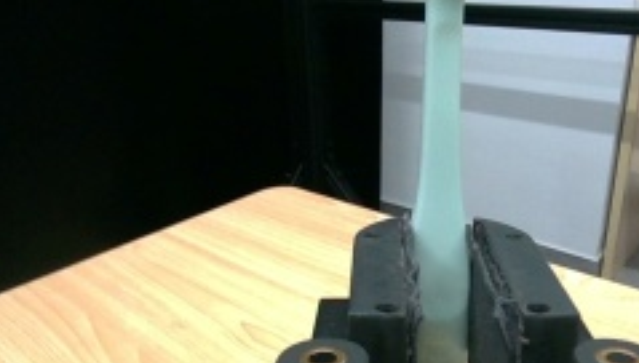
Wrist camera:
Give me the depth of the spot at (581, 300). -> 0.36 m
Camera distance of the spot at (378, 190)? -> 1.78 m
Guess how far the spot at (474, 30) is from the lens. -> 1.51 m
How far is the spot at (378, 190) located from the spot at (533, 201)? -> 0.48 m
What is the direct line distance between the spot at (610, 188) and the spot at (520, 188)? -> 0.24 m
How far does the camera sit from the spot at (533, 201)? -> 1.52 m
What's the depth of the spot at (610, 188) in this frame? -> 1.38 m
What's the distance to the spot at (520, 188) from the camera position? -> 1.54 m
